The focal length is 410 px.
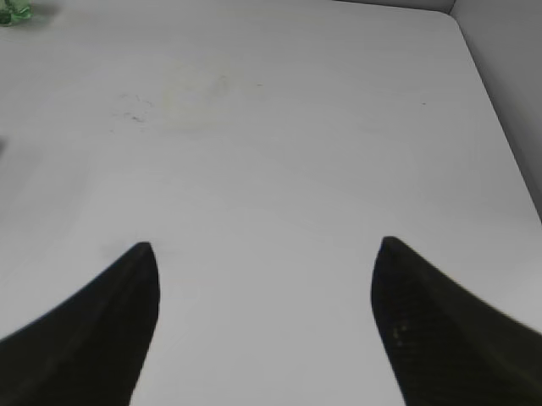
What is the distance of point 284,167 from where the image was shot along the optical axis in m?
0.41

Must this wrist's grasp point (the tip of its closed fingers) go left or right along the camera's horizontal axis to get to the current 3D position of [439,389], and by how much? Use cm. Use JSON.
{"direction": "right", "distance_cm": 3.4}

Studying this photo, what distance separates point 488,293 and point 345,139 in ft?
0.65

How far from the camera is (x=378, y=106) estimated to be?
48.2 cm

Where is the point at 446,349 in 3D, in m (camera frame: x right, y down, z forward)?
(0.033, 0.031, 0.080)

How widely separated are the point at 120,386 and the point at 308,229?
0.934 ft

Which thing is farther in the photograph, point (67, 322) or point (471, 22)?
point (471, 22)

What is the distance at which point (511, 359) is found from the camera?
66 mm

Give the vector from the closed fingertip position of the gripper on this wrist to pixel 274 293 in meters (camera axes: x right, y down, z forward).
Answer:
(0.003, 0.058, 0.209)

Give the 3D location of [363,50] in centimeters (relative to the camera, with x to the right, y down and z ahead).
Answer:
(11.9, -18.1, 54.9)

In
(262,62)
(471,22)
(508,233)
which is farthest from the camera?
(471,22)

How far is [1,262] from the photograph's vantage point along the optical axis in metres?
0.32

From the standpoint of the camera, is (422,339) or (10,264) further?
(10,264)

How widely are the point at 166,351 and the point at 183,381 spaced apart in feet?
0.08

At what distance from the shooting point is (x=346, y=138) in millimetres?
445

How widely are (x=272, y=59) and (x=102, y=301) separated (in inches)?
18.61

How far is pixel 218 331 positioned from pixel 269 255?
75 millimetres

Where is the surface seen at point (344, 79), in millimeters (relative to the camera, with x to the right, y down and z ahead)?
(87, -133, 508)

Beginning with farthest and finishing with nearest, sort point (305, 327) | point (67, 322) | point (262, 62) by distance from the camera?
point (262, 62)
point (305, 327)
point (67, 322)

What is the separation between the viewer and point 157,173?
1.286ft

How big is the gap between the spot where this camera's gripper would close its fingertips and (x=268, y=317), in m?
0.21

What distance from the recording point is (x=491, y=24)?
0.55 meters

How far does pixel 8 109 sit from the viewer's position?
0.43 metres

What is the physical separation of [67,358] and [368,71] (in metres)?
0.51

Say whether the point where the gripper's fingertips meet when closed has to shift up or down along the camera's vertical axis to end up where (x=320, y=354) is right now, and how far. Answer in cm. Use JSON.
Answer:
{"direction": "down", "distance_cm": 9.6}

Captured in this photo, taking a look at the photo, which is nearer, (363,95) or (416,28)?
(363,95)

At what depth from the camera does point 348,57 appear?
0.54 m
